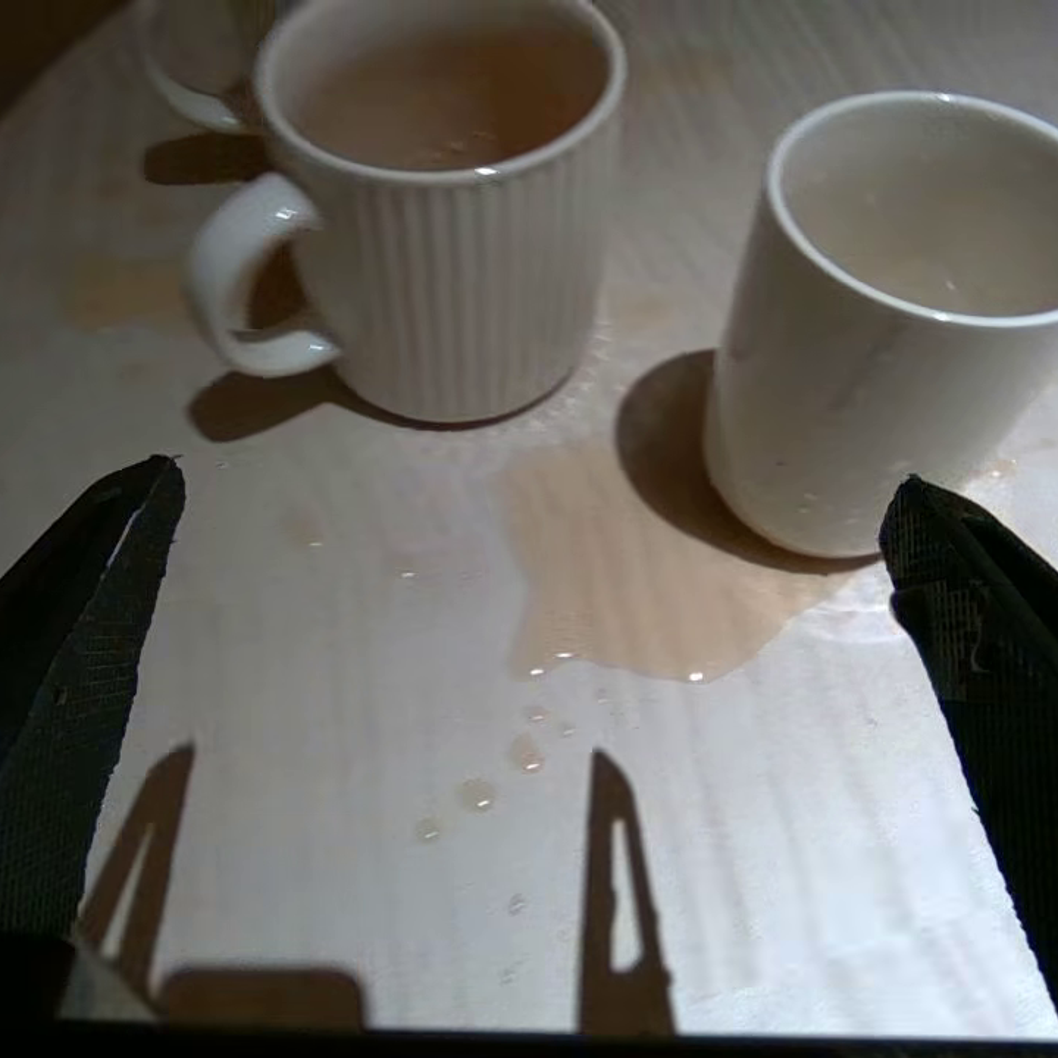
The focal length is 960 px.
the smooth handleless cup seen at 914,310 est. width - 0.079 m
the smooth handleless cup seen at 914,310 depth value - 0.195 m
